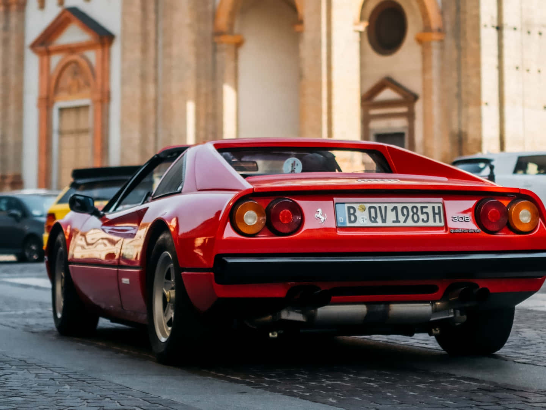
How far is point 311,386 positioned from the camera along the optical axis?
524cm

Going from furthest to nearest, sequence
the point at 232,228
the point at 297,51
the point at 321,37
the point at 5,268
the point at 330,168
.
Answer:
the point at 297,51, the point at 321,37, the point at 5,268, the point at 330,168, the point at 232,228

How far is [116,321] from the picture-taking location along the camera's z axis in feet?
23.8

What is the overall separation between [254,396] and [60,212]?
39.4 feet

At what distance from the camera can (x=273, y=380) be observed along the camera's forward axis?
547 cm

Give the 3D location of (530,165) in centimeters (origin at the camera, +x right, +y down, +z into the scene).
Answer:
(473, -72, 2011)

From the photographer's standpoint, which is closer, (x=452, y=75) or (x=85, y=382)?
(x=85, y=382)

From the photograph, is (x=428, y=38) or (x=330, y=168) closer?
(x=330, y=168)

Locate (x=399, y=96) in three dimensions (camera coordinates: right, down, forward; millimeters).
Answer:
(3855, -3322, 33566)

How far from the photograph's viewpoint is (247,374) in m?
5.67

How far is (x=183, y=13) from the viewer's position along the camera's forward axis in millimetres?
33863

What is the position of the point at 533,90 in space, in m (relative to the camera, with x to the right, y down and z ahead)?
(7.70, -3.38, 32.41)

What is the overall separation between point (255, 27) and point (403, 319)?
30.1 meters

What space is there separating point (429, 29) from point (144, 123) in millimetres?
9670

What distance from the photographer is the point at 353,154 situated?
7.27m

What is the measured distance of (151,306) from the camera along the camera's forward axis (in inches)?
241

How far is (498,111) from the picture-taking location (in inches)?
1236

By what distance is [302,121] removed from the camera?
30.6m

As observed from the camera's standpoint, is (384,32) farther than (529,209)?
Yes

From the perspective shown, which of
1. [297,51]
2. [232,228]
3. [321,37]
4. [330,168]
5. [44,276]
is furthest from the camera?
[297,51]

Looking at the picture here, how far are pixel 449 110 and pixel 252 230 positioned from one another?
27.3 meters

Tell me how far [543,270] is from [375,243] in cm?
96

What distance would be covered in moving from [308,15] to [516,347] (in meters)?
24.5
